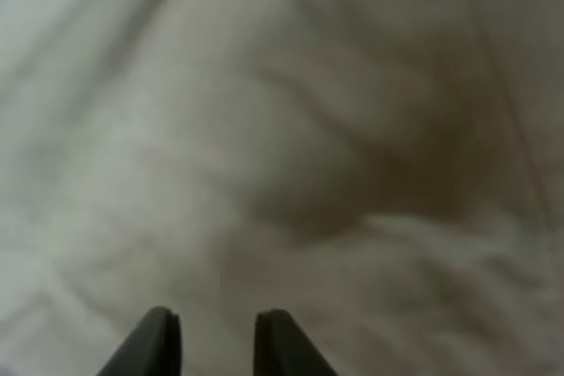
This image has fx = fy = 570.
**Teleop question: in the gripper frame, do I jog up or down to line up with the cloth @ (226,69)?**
up

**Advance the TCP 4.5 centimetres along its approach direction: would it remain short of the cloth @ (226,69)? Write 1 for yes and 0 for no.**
1

